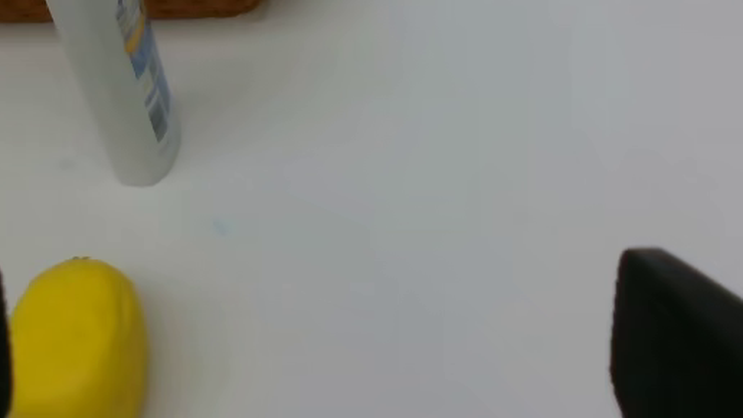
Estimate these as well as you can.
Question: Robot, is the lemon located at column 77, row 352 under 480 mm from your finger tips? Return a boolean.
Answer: true

